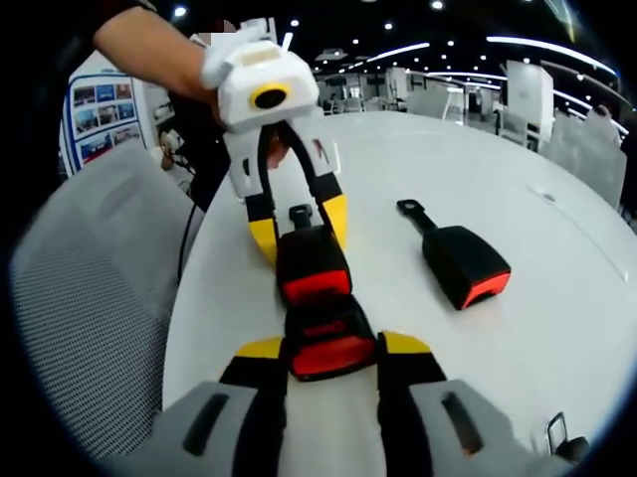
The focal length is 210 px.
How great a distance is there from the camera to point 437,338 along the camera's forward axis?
4.51 inches

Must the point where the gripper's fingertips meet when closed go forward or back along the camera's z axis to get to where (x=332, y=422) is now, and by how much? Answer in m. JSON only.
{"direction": "back", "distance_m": 0.041}

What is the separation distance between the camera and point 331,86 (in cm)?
503.9

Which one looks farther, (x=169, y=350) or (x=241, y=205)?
(x=241, y=205)

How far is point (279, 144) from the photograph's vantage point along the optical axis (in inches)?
7.11

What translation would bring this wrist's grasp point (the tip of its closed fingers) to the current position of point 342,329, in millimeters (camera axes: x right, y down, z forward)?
(5, -15, -19)

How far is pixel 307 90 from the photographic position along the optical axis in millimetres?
92

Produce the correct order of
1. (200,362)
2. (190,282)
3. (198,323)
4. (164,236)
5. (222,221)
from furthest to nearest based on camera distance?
(222,221) > (164,236) > (190,282) > (198,323) > (200,362)

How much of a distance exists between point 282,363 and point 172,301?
190 millimetres

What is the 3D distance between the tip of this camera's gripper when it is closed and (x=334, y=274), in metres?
0.043

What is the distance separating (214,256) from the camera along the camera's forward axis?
21.3 centimetres

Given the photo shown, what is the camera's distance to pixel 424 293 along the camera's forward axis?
5.67 inches

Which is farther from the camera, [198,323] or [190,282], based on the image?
[190,282]

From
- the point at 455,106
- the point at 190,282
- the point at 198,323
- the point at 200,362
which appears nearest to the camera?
the point at 200,362

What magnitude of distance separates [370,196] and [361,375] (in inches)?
8.65

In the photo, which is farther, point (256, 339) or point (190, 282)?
point (190, 282)

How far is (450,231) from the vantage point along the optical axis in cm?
15.5

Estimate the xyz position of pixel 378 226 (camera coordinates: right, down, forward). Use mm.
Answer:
(56, -19, 218)

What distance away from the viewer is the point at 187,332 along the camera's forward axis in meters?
0.138

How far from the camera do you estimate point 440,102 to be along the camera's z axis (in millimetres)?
1066

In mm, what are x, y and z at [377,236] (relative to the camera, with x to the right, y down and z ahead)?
(52, -7, 204)

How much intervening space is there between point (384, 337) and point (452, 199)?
23.0 cm

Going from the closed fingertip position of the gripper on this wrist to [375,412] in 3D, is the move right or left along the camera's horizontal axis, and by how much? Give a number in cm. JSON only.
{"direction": "right", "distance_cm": 2.4}

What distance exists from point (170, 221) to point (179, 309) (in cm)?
14.6

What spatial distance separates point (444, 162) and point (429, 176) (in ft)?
0.351

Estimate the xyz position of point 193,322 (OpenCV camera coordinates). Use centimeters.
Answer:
(-11.3, 6.8, 14.6)

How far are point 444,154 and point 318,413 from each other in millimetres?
522
